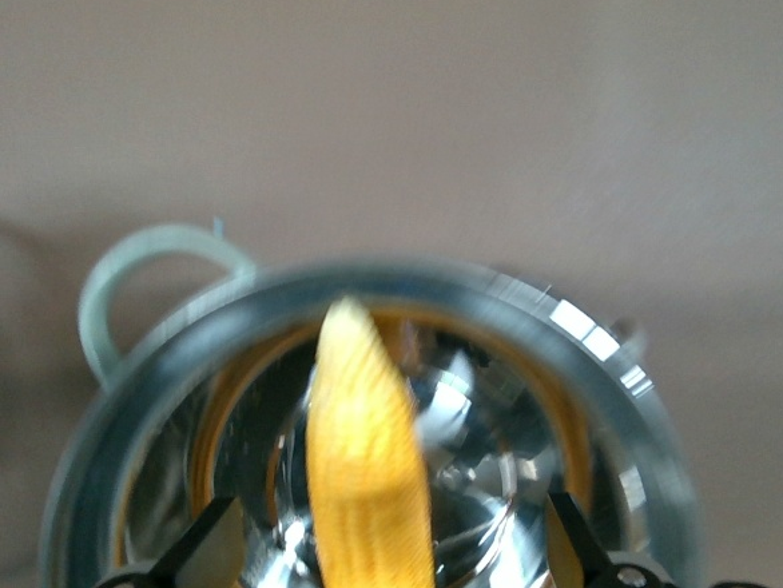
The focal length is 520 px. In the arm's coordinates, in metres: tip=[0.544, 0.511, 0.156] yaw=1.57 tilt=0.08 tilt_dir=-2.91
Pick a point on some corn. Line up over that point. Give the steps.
Corn: pixel (368, 472)
Spot straight below the gripper: (404, 461)
Offset right in the picture ≈ -0.014 m
Offset up in the picture ≈ -0.003 m
Picture right, in the arm's axes = (cos(yaw), sin(yaw)) = (cos(1.57), sin(1.57)) = (0.001, 1.000)
Picture up, in the arm's axes = (-sin(yaw), cos(yaw)) = (-1.000, 0.001)
Move = offset right · picture right + offset up · picture up = -0.014 · (0.001, 1.000) + (-0.003) · (-1.000, 0.001) = (0.003, -0.014) m
New position = tip + move = (0.544, 0.511) + (0.003, -0.014) = (0.547, 0.497) m
Length of the move = √(0.003² + (-0.014)²) = 0.014 m
Already lined up (within 0.02 m)? 0.014 < 0.02, so yes
